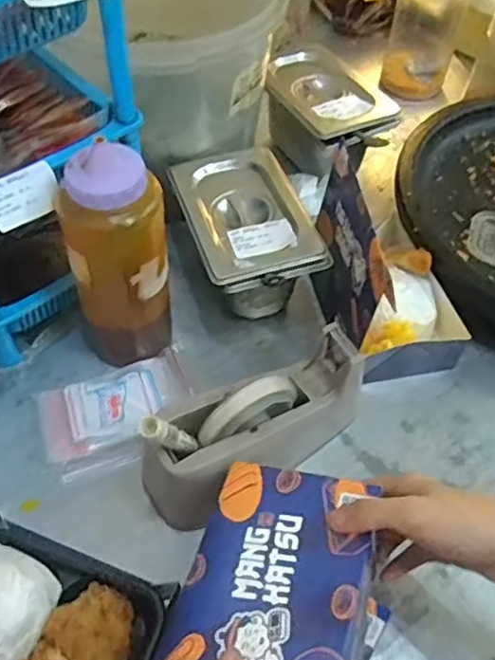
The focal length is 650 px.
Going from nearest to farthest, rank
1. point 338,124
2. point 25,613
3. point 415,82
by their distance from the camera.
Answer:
1. point 25,613
2. point 338,124
3. point 415,82

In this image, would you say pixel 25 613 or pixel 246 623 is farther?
pixel 25 613

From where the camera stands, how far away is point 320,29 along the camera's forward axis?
3.279ft

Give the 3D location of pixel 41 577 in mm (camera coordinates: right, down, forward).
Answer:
(-150, 180, 471)

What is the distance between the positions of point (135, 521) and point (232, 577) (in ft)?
0.509

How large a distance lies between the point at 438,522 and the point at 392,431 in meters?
0.214

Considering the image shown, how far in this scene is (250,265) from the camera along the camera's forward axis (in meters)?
0.576

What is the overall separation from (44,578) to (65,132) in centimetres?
34.2

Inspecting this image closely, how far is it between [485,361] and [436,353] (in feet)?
0.160

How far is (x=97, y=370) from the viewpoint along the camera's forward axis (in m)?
0.635

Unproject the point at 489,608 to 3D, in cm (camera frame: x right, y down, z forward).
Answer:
(19.1, 22.0, 52.0)

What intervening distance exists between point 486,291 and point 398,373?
4.49 inches

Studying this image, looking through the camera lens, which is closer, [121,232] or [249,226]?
[121,232]

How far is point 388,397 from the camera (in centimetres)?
62.7

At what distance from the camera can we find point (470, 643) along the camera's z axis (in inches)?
20.08

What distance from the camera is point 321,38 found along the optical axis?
1002mm

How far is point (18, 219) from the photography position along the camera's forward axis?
1.615ft

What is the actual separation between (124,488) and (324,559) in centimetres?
21.3

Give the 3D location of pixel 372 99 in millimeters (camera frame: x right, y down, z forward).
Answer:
(142, -264, 744)

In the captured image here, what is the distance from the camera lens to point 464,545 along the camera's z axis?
391 mm

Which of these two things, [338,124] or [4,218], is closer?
[4,218]

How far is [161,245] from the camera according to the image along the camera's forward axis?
542mm

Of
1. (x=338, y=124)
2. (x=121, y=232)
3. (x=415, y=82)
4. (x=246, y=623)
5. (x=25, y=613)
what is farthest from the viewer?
(x=415, y=82)
